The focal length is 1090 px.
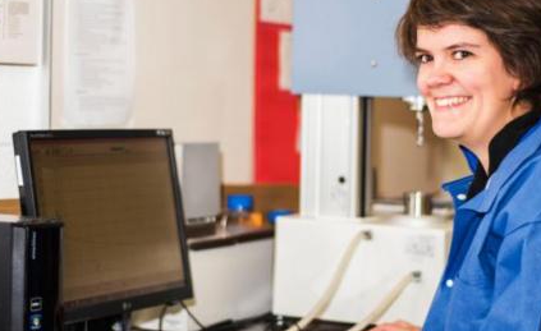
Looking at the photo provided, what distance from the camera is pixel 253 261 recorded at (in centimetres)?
247

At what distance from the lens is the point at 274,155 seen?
2.97 m

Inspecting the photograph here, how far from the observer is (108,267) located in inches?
76.2

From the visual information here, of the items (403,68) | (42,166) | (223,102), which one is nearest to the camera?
(42,166)

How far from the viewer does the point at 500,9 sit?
66.4 inches

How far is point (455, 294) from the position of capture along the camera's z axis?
1625 mm

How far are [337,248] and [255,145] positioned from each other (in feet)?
2.08

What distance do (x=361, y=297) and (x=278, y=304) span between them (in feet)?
0.65

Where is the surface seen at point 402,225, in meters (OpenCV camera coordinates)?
(0.28, 0.13, 2.32)

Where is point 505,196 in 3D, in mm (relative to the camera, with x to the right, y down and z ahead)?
(336, 44, 1552)

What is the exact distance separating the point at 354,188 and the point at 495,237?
0.83 m

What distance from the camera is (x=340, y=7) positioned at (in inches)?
91.3

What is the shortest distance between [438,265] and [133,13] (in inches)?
33.8

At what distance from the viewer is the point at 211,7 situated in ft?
8.85

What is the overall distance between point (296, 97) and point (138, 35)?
0.69 m

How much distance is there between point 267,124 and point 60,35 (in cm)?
85

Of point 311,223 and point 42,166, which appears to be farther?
point 311,223

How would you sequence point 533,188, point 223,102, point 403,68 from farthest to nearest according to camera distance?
point 223,102 > point 403,68 > point 533,188

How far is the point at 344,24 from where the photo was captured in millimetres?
2317

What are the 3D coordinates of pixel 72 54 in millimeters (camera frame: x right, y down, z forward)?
(-404, -227, 2247)

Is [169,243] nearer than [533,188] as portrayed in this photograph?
No

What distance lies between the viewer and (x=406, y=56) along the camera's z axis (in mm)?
2035

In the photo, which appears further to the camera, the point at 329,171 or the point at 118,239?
the point at 329,171
